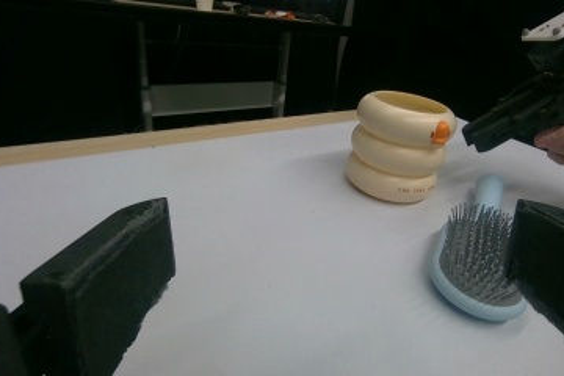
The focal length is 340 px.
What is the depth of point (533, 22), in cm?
119.7
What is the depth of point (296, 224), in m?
0.310
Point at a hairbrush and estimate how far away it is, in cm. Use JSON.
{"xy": [470, 281], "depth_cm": 23.9}
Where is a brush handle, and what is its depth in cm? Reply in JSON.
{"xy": [489, 188], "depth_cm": 37.4}
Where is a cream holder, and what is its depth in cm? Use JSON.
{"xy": [404, 130], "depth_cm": 32.1}
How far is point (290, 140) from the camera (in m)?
0.482
